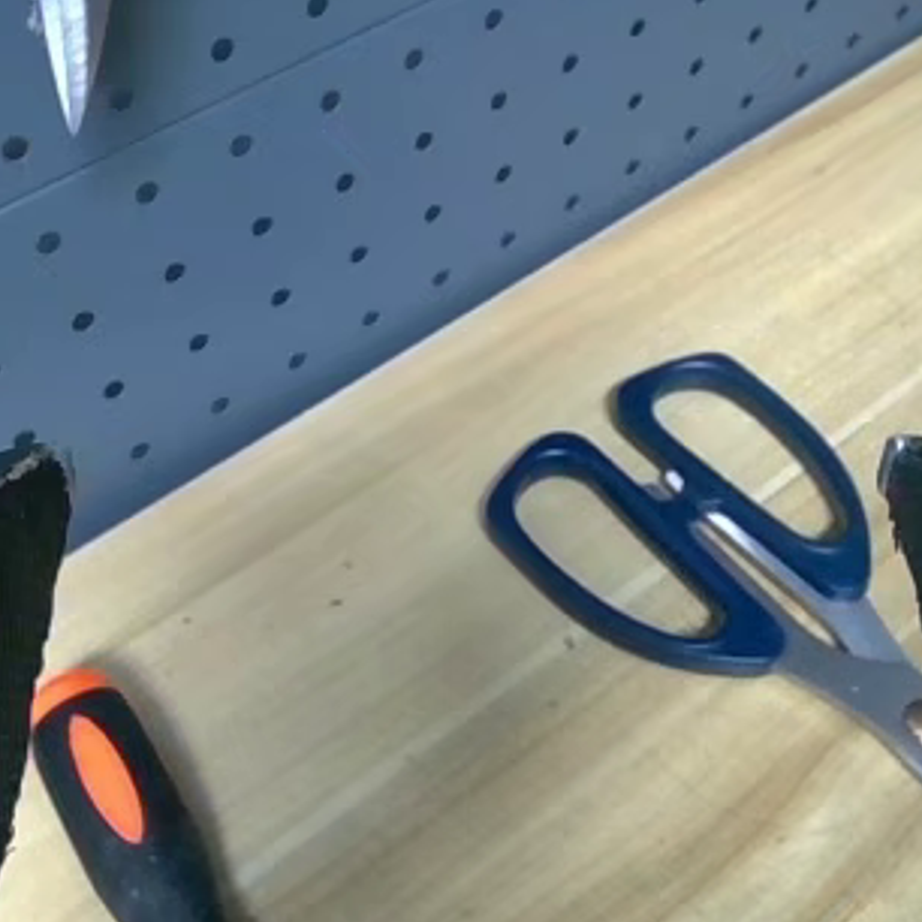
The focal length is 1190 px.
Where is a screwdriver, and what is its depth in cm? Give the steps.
Location: (149, 860)
Edges: (112, 917), (213, 863)
Apparent span = sqrt((213 - 112)^2 + (917 - 863)^2) = 115 px
Physical span: about 2.2 cm
Depth = focal length * physical span / apparent span = 1190 * 2.2 / 115 = 22.8 cm
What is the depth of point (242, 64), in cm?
26.1
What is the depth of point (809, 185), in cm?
37.3
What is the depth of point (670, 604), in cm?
27.9
